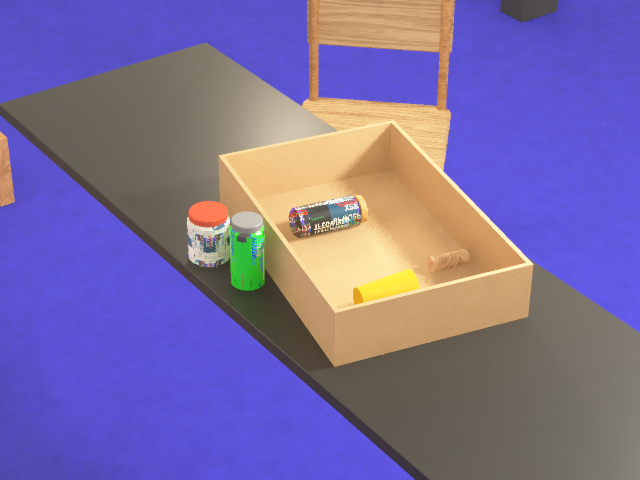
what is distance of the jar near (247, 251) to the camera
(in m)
Around 2.90 m.
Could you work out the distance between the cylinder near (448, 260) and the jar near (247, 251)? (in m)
They're about 0.40 m apart.
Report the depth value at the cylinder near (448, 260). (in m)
About 3.00 m.
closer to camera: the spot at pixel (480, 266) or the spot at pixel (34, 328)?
Should be the spot at pixel (480, 266).
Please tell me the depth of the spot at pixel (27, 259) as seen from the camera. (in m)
The depth is 4.64 m.
